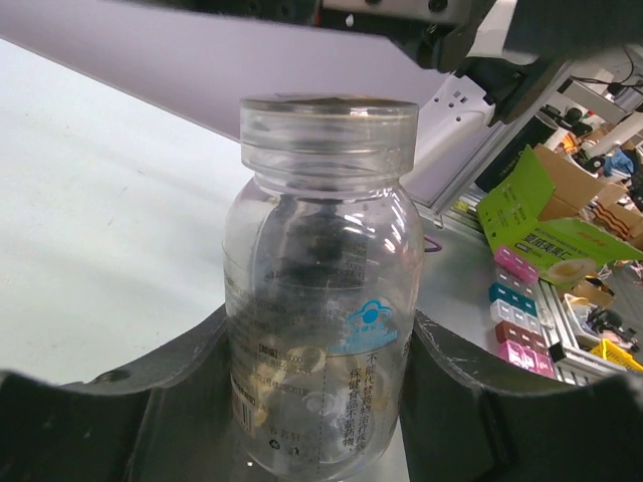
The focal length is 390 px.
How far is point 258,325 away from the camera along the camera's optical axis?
0.315ft

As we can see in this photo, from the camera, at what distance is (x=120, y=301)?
1.379 feet

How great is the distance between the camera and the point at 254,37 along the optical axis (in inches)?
24.97

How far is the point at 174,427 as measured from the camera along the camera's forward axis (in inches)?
2.99

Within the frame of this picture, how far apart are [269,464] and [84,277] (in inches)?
15.70

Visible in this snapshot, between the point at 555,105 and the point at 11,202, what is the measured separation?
1.30m

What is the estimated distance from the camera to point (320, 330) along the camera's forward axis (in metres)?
0.09

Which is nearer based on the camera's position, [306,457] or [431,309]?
[306,457]

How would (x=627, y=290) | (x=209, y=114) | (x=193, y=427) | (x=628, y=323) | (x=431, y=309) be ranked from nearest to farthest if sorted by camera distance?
1. (x=193, y=427)
2. (x=431, y=309)
3. (x=209, y=114)
4. (x=628, y=323)
5. (x=627, y=290)

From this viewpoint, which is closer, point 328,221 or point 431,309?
point 328,221

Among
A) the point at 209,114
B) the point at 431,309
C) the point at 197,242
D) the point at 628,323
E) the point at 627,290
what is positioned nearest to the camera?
the point at 197,242

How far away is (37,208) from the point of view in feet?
1.48

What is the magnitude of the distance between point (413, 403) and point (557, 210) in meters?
0.94

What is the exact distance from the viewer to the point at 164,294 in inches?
17.62

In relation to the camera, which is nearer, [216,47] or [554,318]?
[216,47]

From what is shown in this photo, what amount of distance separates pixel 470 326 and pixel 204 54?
2.080 feet

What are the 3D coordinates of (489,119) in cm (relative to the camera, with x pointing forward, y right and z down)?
(44.2, 18.6, -14.1)

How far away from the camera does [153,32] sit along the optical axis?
642 mm

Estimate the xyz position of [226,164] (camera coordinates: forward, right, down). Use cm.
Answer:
(64.2, -16.1, -13.1)

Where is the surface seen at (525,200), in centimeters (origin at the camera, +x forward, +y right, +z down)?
(75.5, 38.9, -8.5)

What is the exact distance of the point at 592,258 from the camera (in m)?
0.77

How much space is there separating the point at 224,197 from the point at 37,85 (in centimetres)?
32.1

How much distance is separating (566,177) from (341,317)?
3.048 feet
